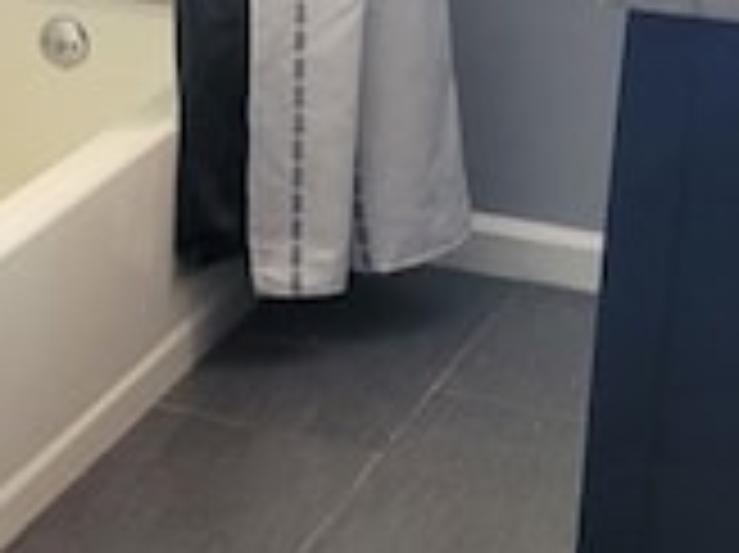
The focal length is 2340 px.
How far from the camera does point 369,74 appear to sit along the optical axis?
291cm

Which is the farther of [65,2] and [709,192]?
[65,2]

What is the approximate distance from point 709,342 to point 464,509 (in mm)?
922

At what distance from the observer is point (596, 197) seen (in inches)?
127

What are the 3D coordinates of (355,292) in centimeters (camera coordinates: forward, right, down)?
(320, -2, 2)

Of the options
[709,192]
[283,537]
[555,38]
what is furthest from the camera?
[555,38]

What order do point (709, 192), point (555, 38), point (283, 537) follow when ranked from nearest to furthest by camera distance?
point (709, 192) → point (283, 537) → point (555, 38)

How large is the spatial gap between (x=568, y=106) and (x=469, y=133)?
15 cm

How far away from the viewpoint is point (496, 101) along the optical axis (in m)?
3.24

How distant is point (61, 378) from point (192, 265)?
0.35 meters

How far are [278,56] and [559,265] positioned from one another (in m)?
0.64

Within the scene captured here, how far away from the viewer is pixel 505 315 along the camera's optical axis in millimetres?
3182

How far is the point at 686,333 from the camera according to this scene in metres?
1.79

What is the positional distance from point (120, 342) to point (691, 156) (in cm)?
118

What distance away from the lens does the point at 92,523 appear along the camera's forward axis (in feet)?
8.54

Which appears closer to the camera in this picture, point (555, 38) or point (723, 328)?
point (723, 328)

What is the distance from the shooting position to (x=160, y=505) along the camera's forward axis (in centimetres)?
265

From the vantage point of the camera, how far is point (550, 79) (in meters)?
3.20

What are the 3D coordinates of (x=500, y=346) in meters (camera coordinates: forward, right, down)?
(3.09, 0.17, 0.09)

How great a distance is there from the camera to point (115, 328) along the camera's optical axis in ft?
9.06

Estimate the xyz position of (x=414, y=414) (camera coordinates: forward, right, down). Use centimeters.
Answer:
(289, 5, 17)

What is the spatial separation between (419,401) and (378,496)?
0.84 feet
